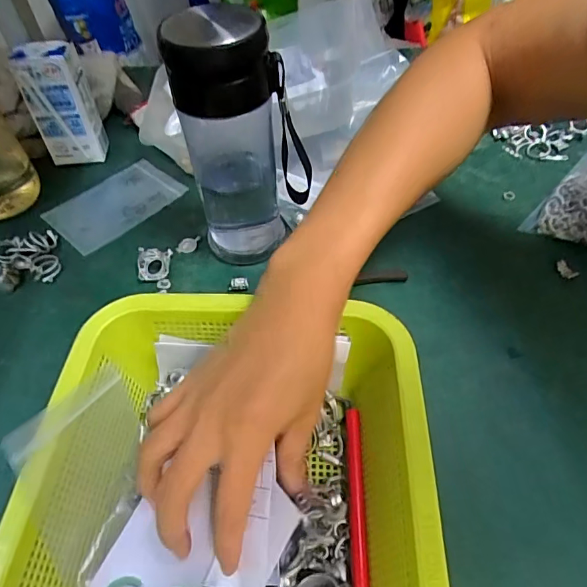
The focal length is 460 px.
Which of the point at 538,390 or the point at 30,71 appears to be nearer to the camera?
the point at 538,390

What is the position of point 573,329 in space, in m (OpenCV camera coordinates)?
(0.212, 0.027, 0.352)

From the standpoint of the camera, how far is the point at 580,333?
350mm

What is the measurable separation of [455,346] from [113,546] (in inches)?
10.01

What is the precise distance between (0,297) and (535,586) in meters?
0.430

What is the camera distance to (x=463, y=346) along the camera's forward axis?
341mm

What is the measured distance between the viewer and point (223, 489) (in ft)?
0.734

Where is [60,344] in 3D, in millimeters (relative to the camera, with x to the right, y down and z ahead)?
(-176, 39, 351)

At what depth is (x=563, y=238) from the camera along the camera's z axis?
398 mm

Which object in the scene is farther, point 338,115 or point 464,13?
point 464,13

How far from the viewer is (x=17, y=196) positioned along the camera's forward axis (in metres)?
0.462

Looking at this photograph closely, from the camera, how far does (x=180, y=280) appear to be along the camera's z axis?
39.6cm

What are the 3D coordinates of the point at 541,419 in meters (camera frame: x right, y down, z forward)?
(0.163, 0.083, 0.305)

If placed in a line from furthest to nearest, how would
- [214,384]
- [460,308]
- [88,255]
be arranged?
[88,255] → [460,308] → [214,384]

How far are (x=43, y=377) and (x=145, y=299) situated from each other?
0.383 ft

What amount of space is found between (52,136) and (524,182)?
47.5 cm

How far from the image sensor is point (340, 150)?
46.8 centimetres

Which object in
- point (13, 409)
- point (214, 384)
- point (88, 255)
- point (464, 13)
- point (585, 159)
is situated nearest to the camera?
point (214, 384)

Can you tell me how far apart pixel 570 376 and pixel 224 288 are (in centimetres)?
26.7

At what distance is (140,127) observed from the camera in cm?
54.4

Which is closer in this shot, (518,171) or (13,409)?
(13,409)

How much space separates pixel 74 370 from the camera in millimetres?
257

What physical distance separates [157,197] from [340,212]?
10.18 inches
